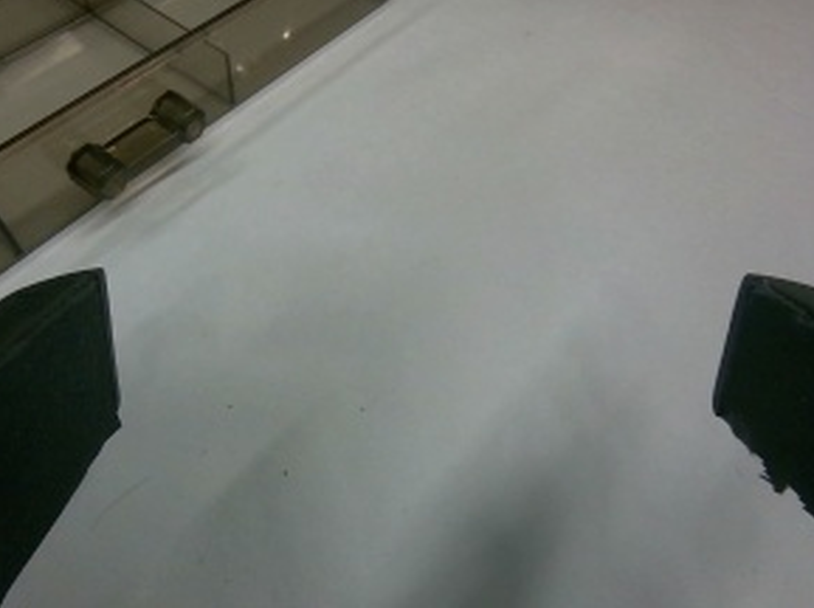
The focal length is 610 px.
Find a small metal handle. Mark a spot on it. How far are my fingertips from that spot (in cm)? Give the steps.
Where the fingertips would meet: pixel (413, 305), depth ≈ 11.2 cm
Small metal handle: pixel (102, 164), depth ≈ 14.0 cm
Forward = object depth - fingertip depth = 14.0 - 11.2 = 2.8 cm
Right of the fingertips ≈ -6.9 cm
Down from the fingertips ≈ -3.1 cm
Straight-line distance = sqrt(forward^2 + right^2 + down^2) = sqrt(2.8^2 + (-6.9)^2 + (-3.1)^2) = 8.1 cm
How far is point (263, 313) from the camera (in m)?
0.140
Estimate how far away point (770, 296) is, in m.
0.076
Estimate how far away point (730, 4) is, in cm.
22.6
